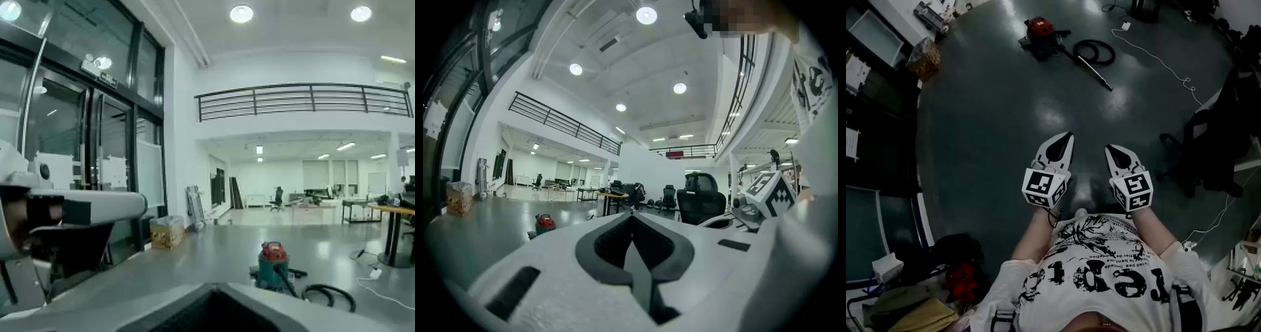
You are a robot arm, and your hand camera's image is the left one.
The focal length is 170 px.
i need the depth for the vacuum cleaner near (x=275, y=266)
1372 millimetres
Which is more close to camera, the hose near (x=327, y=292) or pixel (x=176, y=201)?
The hose near (x=327, y=292)
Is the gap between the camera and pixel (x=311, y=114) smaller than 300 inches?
Yes
